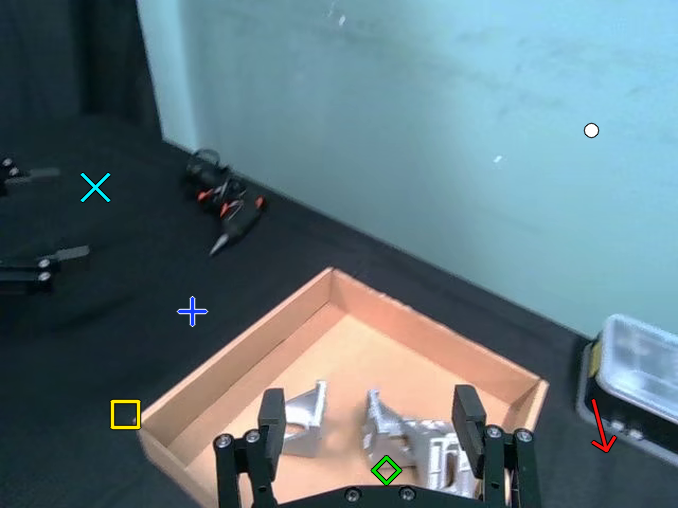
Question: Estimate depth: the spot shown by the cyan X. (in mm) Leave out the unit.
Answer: 513

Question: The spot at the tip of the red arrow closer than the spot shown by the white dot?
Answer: yes

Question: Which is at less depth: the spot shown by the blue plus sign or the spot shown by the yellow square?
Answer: spot shown by the yellow square

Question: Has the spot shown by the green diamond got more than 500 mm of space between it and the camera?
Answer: no

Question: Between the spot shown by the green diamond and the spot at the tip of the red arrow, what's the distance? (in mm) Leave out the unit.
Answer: 173

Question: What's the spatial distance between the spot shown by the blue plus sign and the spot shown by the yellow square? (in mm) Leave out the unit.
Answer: 105

